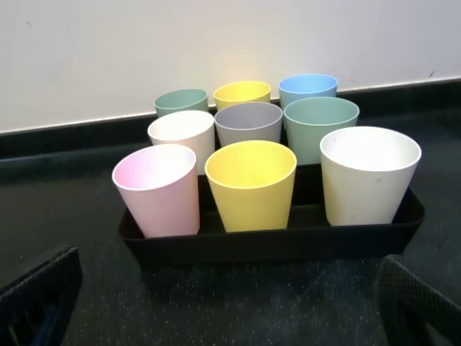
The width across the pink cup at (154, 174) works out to 66 mm.
